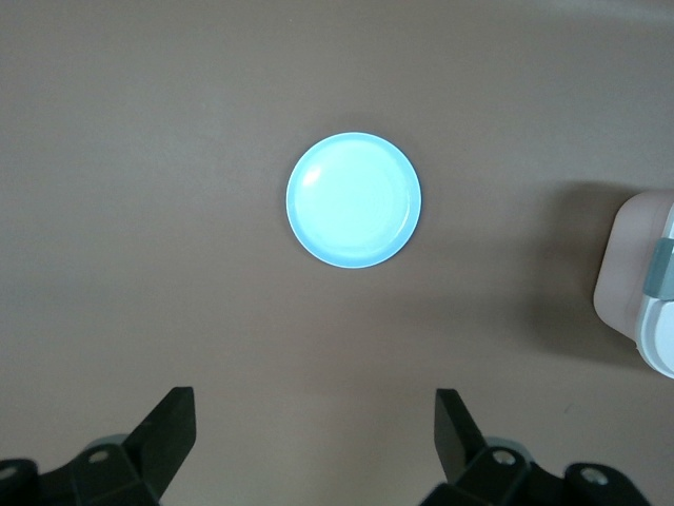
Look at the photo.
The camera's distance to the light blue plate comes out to twenty-three inches.
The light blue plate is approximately seven inches in width.
